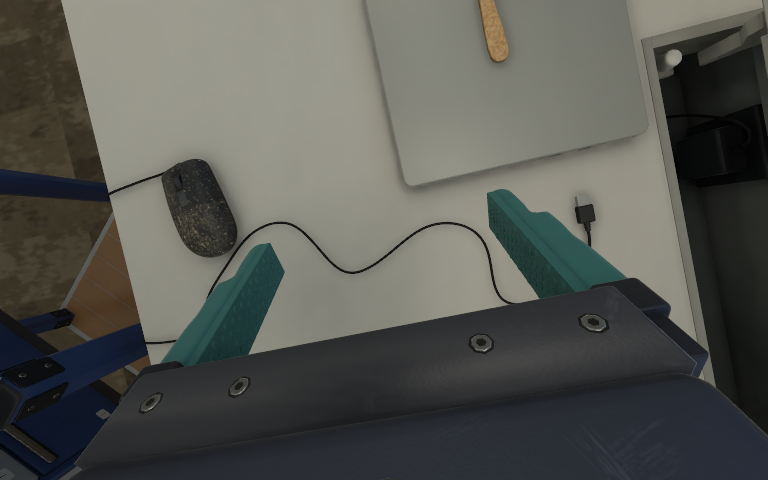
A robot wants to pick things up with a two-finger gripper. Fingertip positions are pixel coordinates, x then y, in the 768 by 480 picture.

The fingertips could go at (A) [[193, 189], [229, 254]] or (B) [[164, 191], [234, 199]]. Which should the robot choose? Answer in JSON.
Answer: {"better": "B", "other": "finger_hits_object"}

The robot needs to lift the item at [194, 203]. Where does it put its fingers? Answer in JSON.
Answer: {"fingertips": [[195, 257], [237, 195]]}

